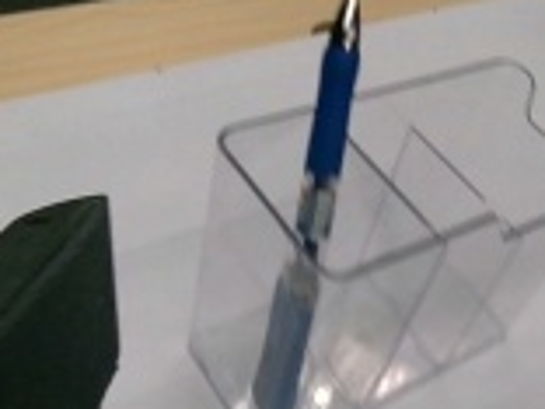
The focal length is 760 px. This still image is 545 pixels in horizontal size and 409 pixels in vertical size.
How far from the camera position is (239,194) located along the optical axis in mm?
216

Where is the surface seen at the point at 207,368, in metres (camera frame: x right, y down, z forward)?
(-0.023, 0.059, 0.274)

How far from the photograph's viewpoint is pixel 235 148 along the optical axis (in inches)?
8.91

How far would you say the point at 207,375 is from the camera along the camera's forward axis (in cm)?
27.6

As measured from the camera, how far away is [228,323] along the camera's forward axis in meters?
0.248

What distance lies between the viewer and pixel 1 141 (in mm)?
353

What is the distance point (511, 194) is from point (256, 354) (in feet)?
0.403

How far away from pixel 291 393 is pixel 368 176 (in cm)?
7.3

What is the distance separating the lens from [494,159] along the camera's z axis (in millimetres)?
293

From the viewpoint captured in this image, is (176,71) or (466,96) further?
(176,71)

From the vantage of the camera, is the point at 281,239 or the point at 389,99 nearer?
the point at 281,239

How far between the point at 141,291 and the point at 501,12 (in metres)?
0.348

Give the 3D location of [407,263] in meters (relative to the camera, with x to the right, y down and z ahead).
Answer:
(0.037, 0.016, 0.203)

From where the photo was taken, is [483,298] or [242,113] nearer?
[483,298]

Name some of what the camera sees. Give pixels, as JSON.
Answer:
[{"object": "clear plastic holder", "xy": [410, 270]}, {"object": "blue pen", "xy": [319, 197]}]

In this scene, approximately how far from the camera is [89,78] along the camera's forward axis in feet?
1.407

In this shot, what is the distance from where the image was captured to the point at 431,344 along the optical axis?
0.270 meters

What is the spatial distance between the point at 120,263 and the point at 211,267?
7.9 centimetres
